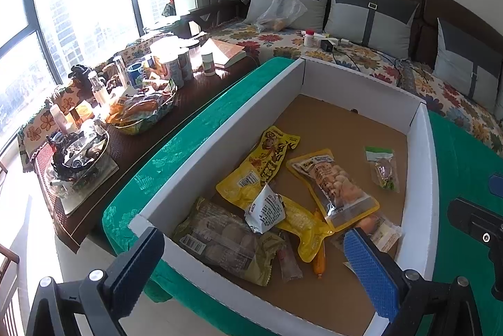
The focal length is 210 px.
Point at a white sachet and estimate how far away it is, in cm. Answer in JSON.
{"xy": [266, 210], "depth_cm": 23.9}
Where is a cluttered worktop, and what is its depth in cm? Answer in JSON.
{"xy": [195, 92], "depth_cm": 68.3}
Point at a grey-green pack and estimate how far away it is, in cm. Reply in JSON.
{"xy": [215, 238], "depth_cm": 24.0}
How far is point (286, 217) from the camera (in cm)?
27.6
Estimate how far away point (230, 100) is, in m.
0.512
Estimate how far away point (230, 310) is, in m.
0.223
